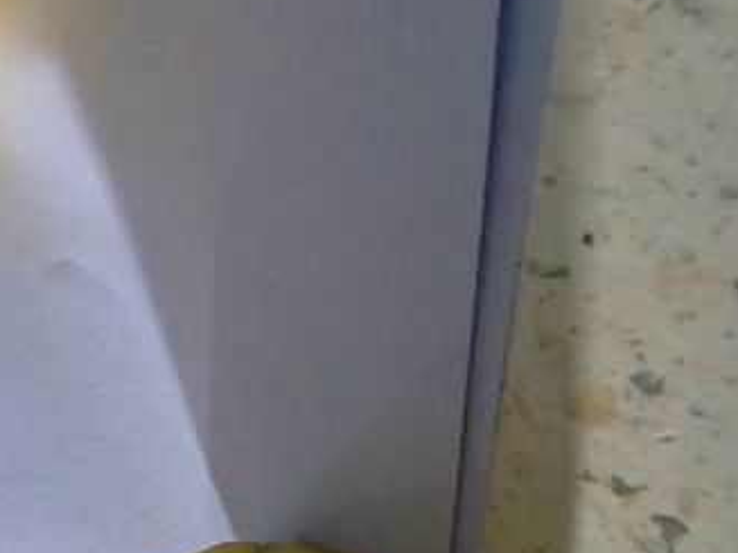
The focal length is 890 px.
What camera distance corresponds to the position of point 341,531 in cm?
8.6

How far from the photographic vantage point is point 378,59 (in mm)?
72

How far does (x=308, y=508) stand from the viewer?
0.088m

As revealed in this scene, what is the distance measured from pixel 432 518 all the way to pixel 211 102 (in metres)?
0.044

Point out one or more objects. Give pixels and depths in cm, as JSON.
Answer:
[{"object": "paper", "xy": [274, 95], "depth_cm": 7.9}]

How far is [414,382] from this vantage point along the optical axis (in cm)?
7.6

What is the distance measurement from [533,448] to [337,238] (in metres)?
0.024

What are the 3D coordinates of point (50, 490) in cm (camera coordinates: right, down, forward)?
(-4.5, 3.1, 12.1)

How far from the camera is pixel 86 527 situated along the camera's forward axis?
11.7cm

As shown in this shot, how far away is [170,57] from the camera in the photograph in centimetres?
8.7

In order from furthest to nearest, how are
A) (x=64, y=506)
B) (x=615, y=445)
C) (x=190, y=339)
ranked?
(x=64, y=506) → (x=190, y=339) → (x=615, y=445)

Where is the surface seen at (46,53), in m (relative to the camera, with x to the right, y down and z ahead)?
(-0.038, -0.027, 0.100)

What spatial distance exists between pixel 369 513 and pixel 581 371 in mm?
27

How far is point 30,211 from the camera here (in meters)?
0.110

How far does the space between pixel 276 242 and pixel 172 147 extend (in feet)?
0.054

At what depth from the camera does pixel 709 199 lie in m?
0.058

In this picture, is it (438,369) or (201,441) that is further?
(201,441)
